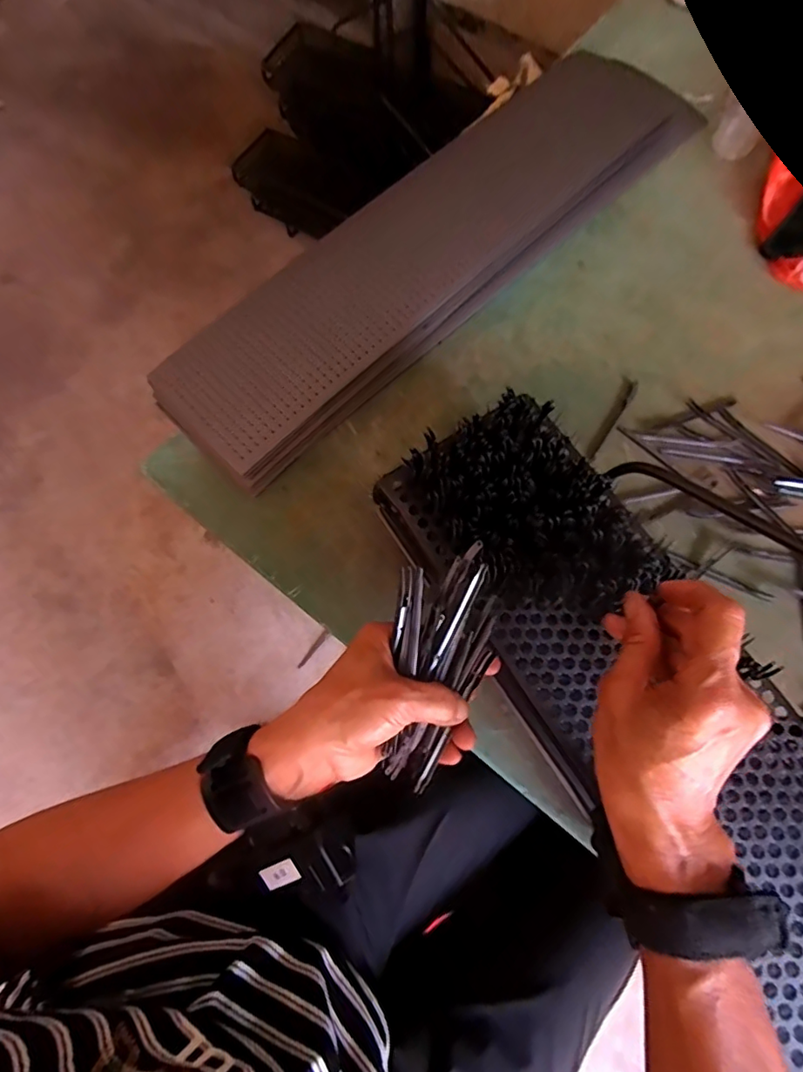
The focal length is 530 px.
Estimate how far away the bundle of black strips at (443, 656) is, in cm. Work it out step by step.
Opposite edges: (479, 542), (414, 793)
Physical size ≈ 15.5 cm
Apparent size = √((479 - 414)² + (793 - 542)²) = 259 px
Depth = focal length × physical size / apparent size = 530 × 15.5 / 259 = 31.7 cm
